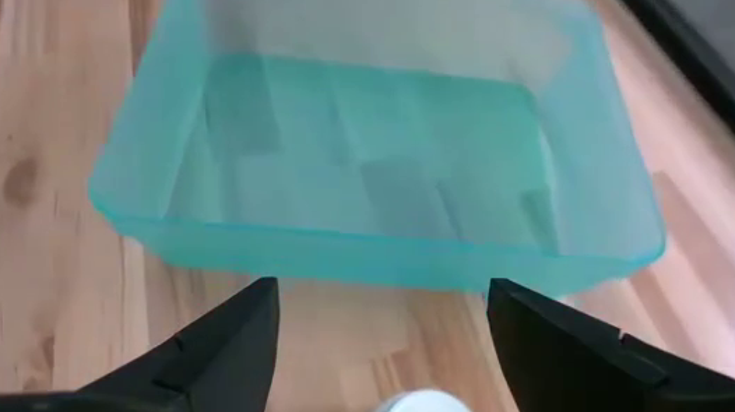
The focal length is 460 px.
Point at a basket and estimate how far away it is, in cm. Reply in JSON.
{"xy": [368, 161], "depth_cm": 28.5}
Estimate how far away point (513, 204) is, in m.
0.280
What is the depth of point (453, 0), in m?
0.277
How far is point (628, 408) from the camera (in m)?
0.062
